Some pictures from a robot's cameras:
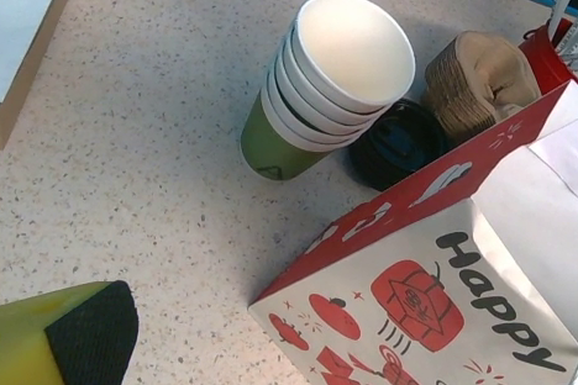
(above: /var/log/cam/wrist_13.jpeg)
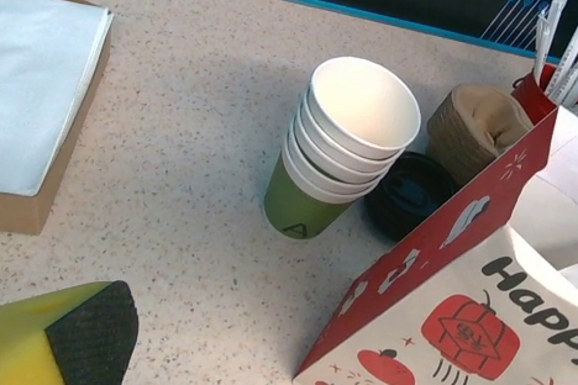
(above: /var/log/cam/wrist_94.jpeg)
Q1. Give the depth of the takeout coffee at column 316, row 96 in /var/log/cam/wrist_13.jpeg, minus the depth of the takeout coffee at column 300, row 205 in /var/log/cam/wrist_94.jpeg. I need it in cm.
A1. -8.9 cm

